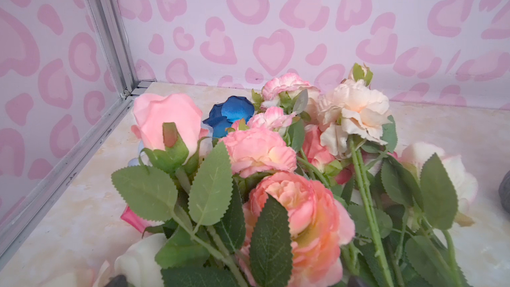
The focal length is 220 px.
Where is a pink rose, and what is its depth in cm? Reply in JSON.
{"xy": [259, 151], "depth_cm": 16.4}
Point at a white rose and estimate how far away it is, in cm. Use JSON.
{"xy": [415, 155], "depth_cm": 23.3}
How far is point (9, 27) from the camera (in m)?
0.260
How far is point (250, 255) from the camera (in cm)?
13.5
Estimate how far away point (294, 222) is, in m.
0.129
